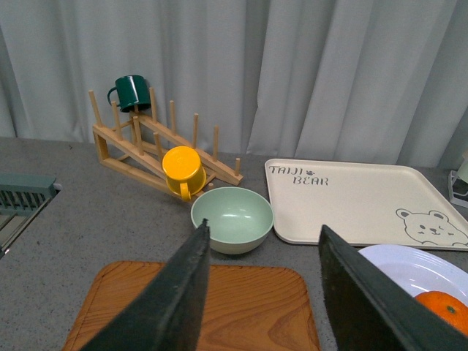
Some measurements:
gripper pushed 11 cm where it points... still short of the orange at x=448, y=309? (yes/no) Yes
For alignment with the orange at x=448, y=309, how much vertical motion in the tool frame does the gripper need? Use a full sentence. In the end effector's frame, the orange at x=448, y=309's up/down displacement from the approach line is 24 cm down.
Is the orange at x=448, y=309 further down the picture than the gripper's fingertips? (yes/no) Yes.
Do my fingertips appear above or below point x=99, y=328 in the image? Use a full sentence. In the image, the fingertips are above point x=99, y=328.
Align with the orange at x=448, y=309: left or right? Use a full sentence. Aligning the TCP with the orange at x=448, y=309 requires a shift to the right.
